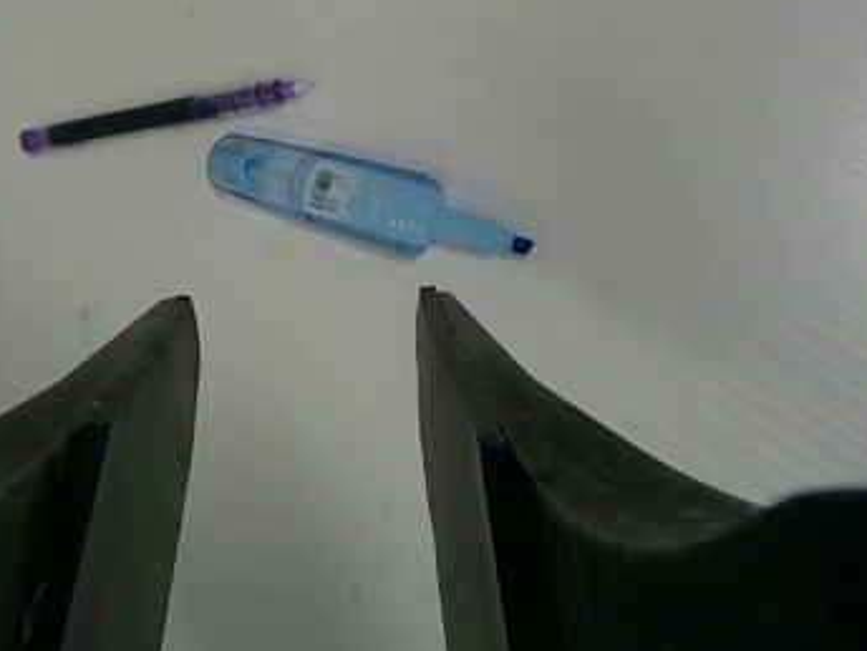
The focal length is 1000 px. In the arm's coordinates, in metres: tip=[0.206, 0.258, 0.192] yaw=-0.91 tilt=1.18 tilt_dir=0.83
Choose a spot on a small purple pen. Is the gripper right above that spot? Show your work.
Small purple pen: at (270, 92)
Spot straight below the gripper: (537, 387)
Offset right in the image: about -0.083 m
Offset up in the image: about 0.102 m
Image right, in the arm's axes = (cos(yaw), sin(yaw)) = (cos(-0.91), sin(-0.91)) = (0.614, -0.790)
Image up, in the arm's axes = (-sin(yaw), cos(yaw)) = (0.790, 0.614)
Move = offset right * image right + offset up * image up = -0.083 * (0.614, -0.790) + 0.102 * (0.790, 0.614) = (0.030, 0.128) m
New position = tip + move = (0.206, 0.258) + (0.030, 0.128) = (0.236, 0.386) m
Length of the move = sqrt(0.030^2 + 0.128^2) = 0.131 m
Lined up (within 0.02 m)? 0.131 >= 0.02, so no
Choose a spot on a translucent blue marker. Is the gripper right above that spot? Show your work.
Translucent blue marker: at (381, 205)
Spot straight below the gripper: (537, 387)
Offset right in the image: about -0.043 m
Offset up in the image: about 0.057 m
Image right, in the arm's axes = (cos(yaw), sin(yaw)) = (cos(-0.91), sin(-0.91)) = (0.614, -0.790)
Image up, in the arm's axes = (-sin(yaw), cos(yaw)) = (0.790, 0.614)
Move = offset right * image right + offset up * image up = -0.043 * (0.614, -0.790) + 0.057 * (0.790, 0.614) = (0.019, 0.069) m
New position = tip + move = (0.206, 0.258) + (0.019, 0.069) = (0.225, 0.327) m
Length of the move = sqrt(0.019^2 + 0.069^2) = 0.072 m
Lined up (within 0.02 m)? 0.072 >= 0.02, so no
